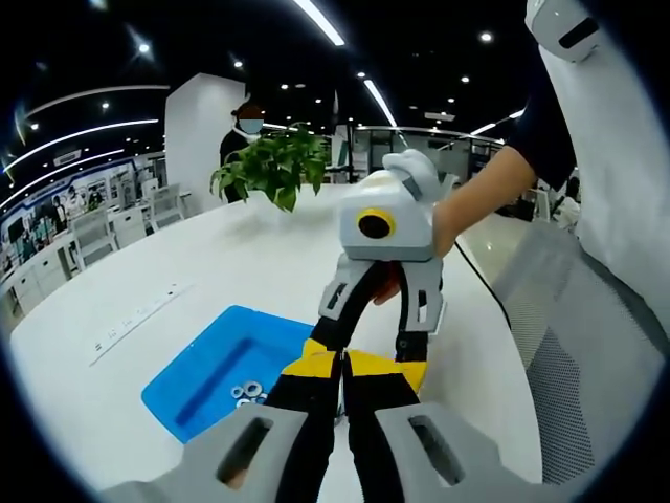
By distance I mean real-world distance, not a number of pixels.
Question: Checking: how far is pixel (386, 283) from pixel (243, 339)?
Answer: 18.7 centimetres

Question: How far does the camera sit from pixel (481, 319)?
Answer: 27.6 centimetres

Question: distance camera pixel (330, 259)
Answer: 47.9 centimetres

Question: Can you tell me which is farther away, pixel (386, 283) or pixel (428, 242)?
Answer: pixel (386, 283)

